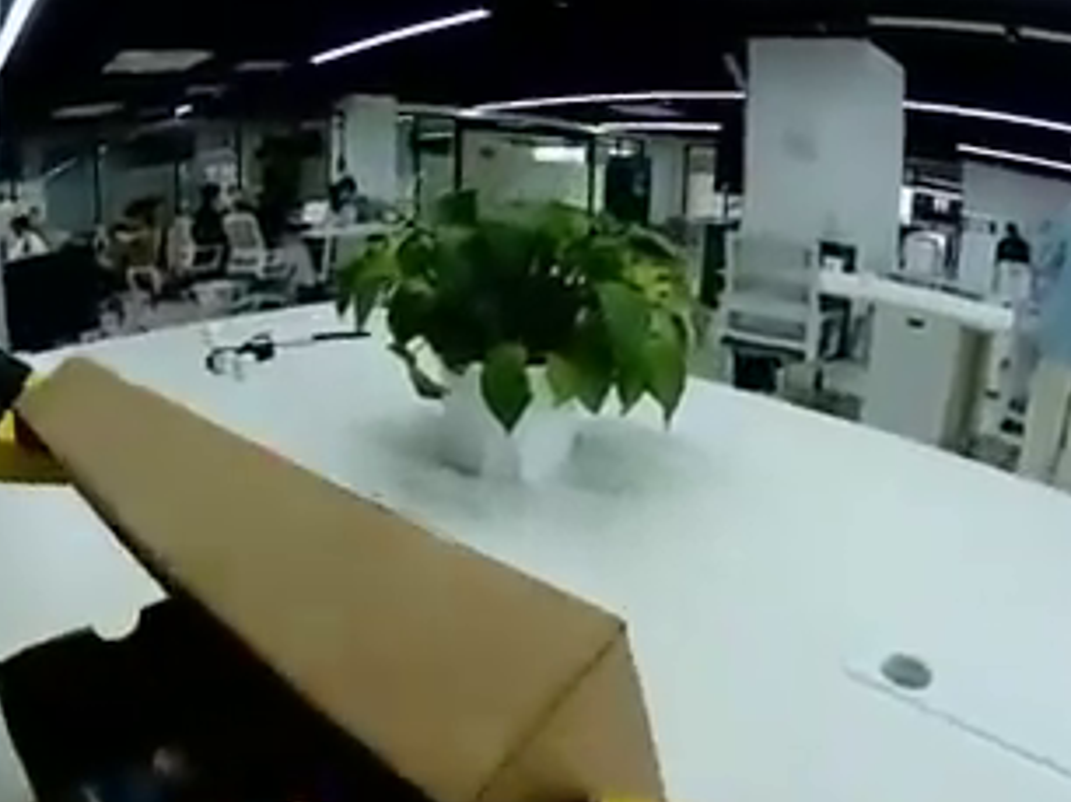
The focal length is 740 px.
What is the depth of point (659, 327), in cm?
67.0
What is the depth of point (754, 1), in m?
4.14
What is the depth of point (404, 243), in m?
0.70
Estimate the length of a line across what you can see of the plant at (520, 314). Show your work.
Physical size: about 35.4 cm
Edge pixels: (336, 293), (690, 335)
Size in the image = sqrt((690 - 336)^2 + (335 - 293)^2) = 356 px
